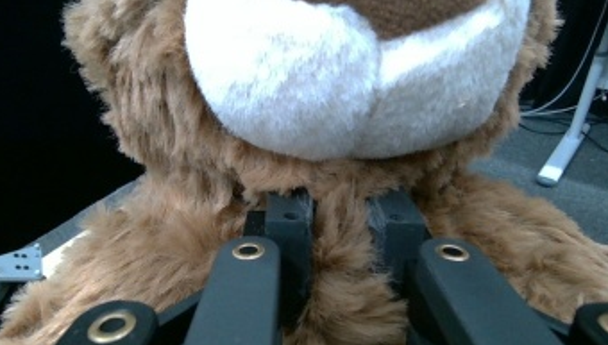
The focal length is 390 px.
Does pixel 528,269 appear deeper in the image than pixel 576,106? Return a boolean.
False
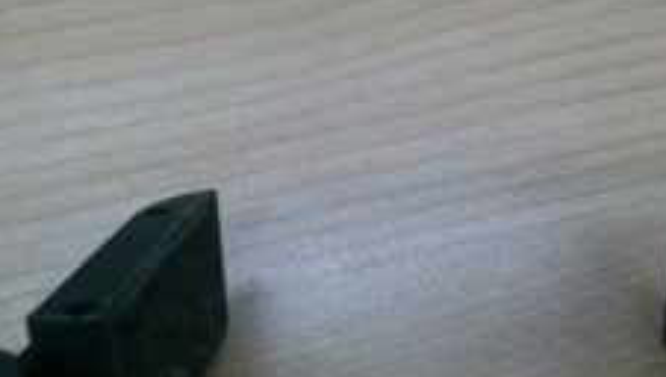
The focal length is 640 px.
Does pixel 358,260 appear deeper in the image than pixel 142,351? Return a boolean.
True
